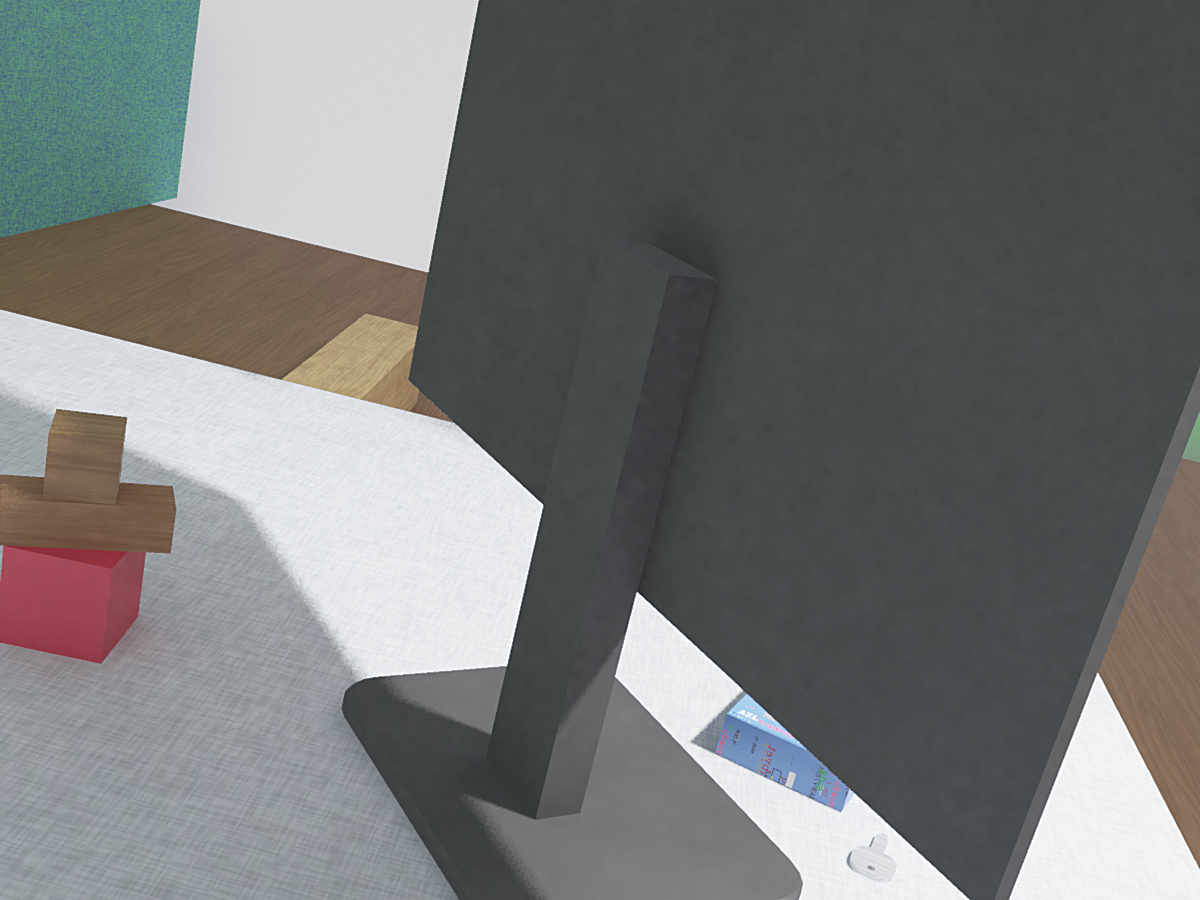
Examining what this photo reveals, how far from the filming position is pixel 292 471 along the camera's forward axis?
1.001 m

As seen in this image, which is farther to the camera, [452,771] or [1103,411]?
[452,771]

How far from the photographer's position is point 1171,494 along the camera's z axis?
4.425m

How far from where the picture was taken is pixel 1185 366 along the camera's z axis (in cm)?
38.9

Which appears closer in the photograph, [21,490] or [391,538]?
[21,490]

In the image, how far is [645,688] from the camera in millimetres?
812

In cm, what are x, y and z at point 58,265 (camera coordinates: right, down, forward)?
(-161.4, -55.0, 404.8)

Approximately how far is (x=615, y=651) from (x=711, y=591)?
74 millimetres

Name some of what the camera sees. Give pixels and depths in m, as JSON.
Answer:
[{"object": "cube", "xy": [69, 599], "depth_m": 0.695}]

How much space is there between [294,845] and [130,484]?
0.229 m

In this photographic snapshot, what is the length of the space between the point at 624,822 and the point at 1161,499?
345 mm

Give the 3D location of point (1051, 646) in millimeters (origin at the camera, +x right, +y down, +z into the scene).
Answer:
(142, 62, 427)

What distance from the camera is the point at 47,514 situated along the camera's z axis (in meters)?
0.688

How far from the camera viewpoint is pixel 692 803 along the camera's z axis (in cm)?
69.0

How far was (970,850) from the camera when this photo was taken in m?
0.454

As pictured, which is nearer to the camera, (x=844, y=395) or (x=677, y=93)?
(x=844, y=395)

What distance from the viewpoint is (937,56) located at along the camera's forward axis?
18.54 inches

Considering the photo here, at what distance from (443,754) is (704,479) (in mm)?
212
